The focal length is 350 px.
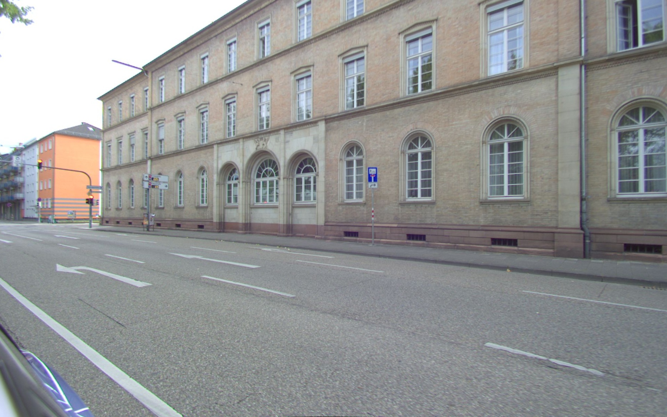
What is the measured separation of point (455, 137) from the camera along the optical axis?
1298 centimetres

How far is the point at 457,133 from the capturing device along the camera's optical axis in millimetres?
12941

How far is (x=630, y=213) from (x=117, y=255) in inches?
633

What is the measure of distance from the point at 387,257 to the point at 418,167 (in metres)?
4.64

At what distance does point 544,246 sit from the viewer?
11.1m

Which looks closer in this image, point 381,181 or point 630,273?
point 630,273

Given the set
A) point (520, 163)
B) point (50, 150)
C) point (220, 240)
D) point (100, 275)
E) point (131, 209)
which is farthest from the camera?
point (50, 150)

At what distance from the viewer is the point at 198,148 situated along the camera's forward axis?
80.2ft

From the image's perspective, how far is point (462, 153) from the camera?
12809 mm

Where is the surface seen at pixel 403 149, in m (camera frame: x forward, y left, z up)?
(14.39, -3.10, 2.33)

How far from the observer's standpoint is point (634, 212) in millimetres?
9994

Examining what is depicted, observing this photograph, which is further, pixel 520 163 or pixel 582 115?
pixel 520 163

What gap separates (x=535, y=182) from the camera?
37.1 ft

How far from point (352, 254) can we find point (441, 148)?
527 centimetres

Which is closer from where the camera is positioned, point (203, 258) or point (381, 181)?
point (203, 258)

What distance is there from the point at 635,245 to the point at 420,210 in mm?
6535

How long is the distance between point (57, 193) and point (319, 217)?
48764mm

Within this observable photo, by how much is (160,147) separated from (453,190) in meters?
25.2

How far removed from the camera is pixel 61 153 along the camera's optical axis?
48.8 meters

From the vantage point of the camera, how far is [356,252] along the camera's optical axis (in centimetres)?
1286

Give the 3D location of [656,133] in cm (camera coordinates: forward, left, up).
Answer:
(1020, -965, 210)

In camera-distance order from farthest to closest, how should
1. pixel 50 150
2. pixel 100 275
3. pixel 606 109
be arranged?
1. pixel 50 150
2. pixel 606 109
3. pixel 100 275

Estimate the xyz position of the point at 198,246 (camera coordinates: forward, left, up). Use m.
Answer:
(15.12, 5.65, -1.64)
